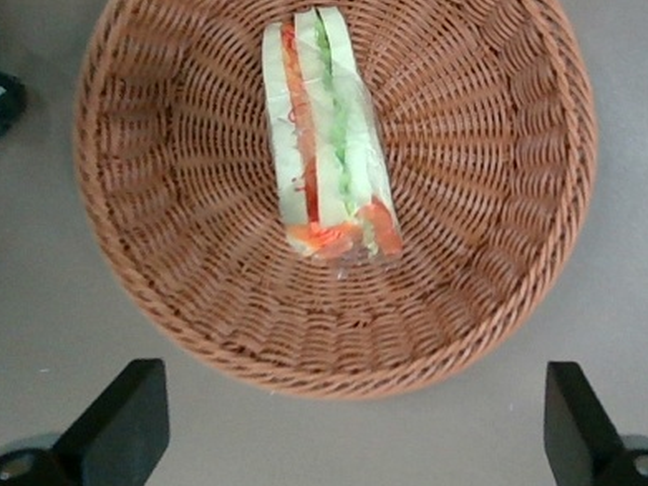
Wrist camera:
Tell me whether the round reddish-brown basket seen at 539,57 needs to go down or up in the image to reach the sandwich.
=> down
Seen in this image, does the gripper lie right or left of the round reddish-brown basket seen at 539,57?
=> left
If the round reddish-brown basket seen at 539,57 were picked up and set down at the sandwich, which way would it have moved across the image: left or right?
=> left
